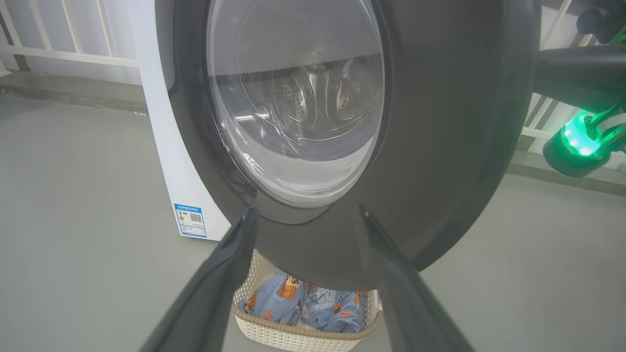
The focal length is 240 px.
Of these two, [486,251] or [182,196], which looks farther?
[486,251]

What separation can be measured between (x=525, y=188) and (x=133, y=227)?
160.2 centimetres

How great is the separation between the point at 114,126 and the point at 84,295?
0.88m

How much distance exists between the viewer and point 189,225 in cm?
61.6

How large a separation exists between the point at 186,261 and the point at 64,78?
141.0cm

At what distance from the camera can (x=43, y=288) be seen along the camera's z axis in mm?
481

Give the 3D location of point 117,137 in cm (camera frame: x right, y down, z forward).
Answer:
(-83.5, -14.5, 101.9)

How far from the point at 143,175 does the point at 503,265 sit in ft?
3.98

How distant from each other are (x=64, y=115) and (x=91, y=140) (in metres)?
0.34

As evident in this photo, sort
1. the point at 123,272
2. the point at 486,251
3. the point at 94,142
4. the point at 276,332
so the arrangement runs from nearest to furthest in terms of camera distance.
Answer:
the point at 276,332
the point at 123,272
the point at 486,251
the point at 94,142

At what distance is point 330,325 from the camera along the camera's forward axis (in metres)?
0.46

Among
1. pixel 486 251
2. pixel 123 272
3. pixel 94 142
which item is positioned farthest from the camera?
pixel 94 142

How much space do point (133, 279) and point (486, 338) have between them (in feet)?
2.67

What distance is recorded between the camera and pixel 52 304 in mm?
459

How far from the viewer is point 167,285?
1.766ft

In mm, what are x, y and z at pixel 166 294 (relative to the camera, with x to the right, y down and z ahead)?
(-317, 269, 521)

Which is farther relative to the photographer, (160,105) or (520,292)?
(520,292)

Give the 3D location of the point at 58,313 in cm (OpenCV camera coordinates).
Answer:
(-50.3, 28.2, 45.1)

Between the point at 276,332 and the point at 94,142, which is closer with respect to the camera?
the point at 276,332

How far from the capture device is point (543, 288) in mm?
669

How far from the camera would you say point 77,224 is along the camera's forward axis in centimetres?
63.0

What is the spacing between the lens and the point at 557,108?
1089 mm

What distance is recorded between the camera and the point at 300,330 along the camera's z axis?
1.251 ft
